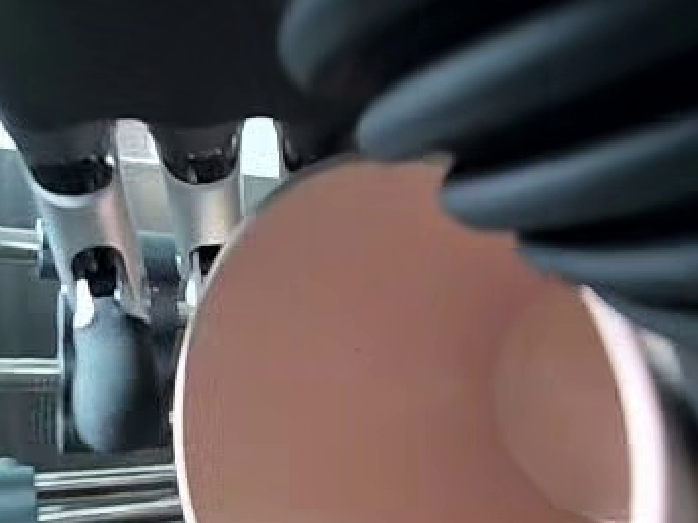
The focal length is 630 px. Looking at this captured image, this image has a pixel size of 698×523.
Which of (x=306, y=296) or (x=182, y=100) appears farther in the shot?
(x=306, y=296)

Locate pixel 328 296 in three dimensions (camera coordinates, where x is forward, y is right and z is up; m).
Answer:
(0.121, -0.004, -0.007)

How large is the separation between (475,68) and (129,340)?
105 millimetres

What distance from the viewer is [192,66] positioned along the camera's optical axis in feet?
0.304

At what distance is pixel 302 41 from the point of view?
0.078 m

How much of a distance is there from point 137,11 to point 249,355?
0.058 m

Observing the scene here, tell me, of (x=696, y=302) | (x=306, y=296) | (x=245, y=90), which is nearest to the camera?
(x=696, y=302)

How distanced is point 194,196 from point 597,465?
10.0 cm

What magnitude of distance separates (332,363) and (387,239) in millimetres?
26

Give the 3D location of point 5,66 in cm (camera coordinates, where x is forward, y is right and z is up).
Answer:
(9.0, -4.7, 2.6)

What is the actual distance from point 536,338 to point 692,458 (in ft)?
0.204

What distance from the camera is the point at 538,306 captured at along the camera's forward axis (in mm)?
132

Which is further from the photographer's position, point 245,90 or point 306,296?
point 306,296

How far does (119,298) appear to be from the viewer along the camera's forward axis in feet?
0.458

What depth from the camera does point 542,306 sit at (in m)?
0.131

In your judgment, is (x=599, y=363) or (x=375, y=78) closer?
(x=375, y=78)

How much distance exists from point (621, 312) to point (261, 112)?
6.0cm

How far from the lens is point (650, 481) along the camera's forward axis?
0.063m

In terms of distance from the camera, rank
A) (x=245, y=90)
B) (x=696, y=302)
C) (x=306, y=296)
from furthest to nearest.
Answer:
(x=306, y=296)
(x=245, y=90)
(x=696, y=302)

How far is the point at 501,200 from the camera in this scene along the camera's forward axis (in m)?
0.068

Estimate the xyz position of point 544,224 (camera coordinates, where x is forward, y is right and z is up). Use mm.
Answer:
(68, 20, 3)

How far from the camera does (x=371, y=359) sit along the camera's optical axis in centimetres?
12.7

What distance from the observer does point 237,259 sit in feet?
0.361
